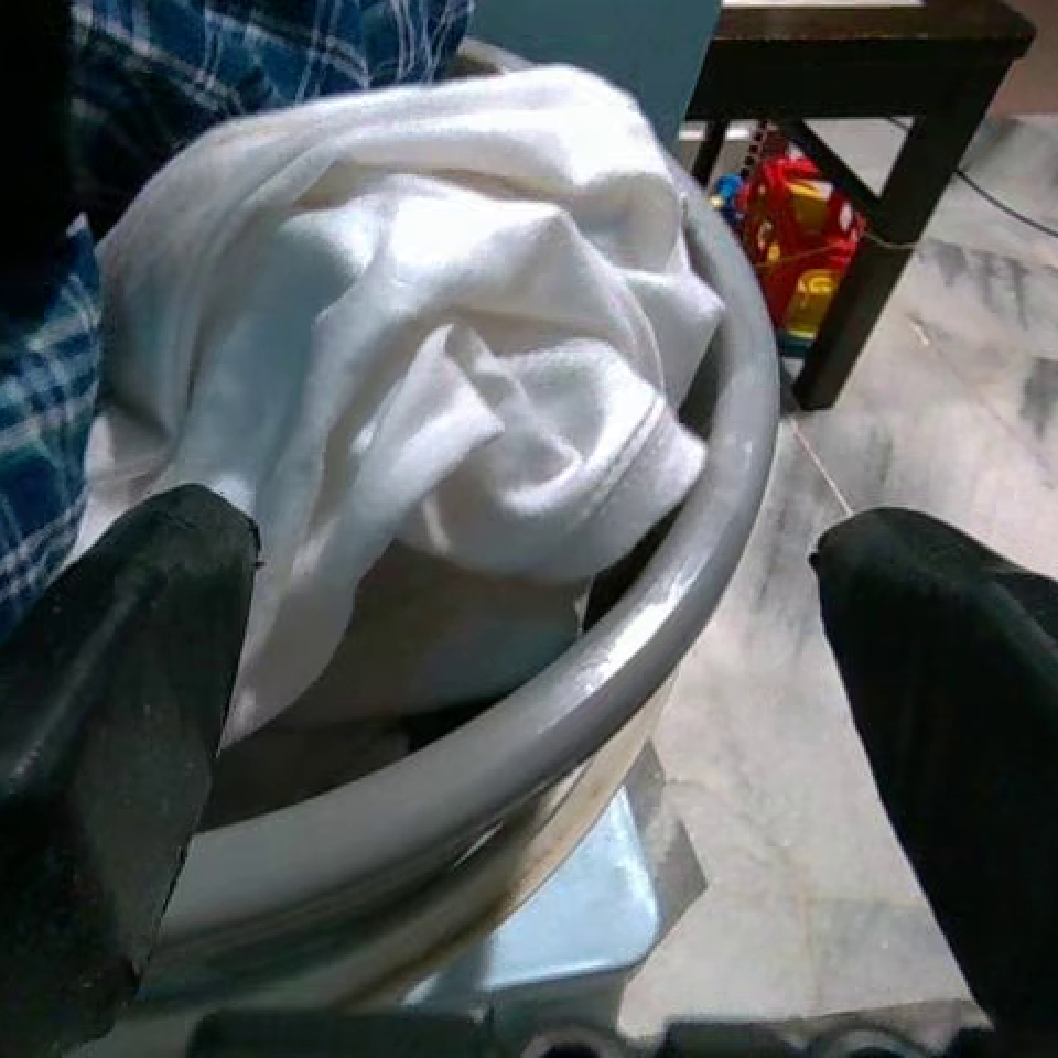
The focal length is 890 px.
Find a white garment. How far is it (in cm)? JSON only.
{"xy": [424, 309], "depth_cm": 13.4}
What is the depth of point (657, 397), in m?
0.154
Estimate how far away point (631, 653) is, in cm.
15.2
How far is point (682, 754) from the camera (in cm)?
76.9
